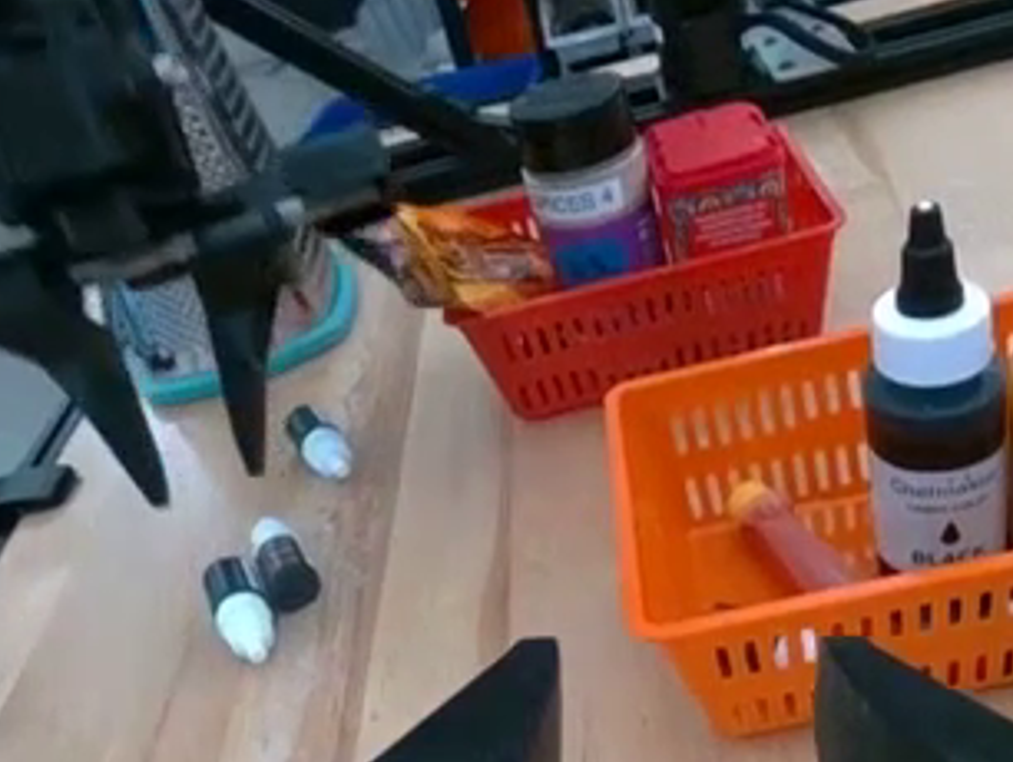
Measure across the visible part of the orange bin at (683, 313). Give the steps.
Actual span ≈ 14.5 cm
Edge pixels: (500, 391), (842, 216)
Span in the image = √((842 - 500)² + (391 - 216)²) = 384 px
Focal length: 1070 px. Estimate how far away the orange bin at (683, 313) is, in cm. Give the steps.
Depth = focal length × actual span / span in the image = 1070 × 14.5 / 384 = 40.4 cm
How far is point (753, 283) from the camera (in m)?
0.402
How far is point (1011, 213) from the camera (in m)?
0.479
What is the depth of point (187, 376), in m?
0.533
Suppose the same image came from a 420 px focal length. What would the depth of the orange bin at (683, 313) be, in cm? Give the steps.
Depth = focal length × actual span / span in the image = 420 × 14.5 / 384 = 15.9 cm
